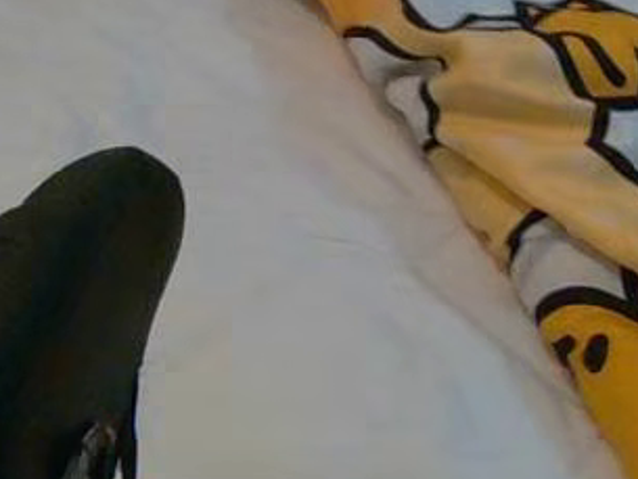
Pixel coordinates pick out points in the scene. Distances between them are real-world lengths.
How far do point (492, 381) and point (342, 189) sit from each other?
113 mm

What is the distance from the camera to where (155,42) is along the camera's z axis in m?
0.464

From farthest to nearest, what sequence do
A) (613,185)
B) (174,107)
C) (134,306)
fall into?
(174,107), (613,185), (134,306)

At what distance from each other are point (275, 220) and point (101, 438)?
10.87 inches

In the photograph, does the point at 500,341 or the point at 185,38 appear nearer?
the point at 500,341

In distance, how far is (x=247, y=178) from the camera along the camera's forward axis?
0.378 m

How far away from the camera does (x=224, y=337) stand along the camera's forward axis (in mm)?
317

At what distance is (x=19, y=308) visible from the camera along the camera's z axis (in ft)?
0.225

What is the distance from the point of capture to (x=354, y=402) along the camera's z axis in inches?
11.58

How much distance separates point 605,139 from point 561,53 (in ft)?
0.128

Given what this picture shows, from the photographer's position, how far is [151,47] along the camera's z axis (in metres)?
0.461

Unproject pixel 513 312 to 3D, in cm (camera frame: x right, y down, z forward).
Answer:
(7.1, 2.6, 31.2)

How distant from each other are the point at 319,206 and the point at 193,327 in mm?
76

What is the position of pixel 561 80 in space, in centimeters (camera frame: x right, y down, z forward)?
(9.0, -5.9, 31.0)

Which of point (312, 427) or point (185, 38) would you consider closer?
point (312, 427)

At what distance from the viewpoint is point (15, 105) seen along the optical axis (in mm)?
431

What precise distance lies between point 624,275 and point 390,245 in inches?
3.76

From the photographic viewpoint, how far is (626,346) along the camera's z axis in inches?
10.58

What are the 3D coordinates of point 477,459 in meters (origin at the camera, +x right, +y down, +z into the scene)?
(0.050, 0.069, 0.276)

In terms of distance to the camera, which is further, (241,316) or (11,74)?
(11,74)

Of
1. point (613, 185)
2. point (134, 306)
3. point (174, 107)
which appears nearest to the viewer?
point (134, 306)

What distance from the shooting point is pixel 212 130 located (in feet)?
1.329

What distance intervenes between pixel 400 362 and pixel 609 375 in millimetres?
71
